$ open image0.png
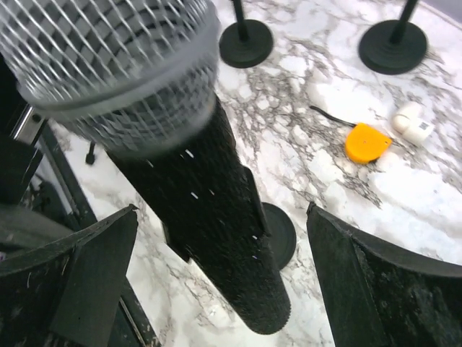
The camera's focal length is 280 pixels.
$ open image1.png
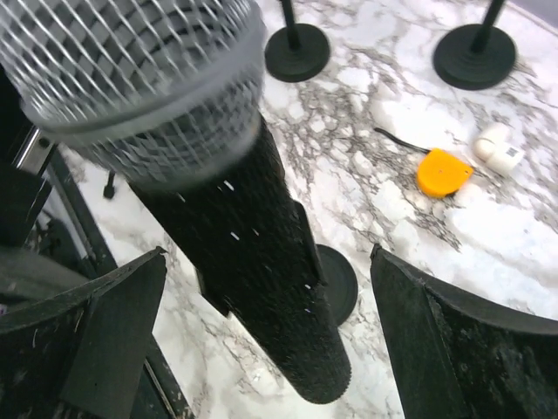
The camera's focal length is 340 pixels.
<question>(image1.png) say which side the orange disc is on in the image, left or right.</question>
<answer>Right.</answer>
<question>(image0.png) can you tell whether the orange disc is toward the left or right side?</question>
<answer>Right.</answer>
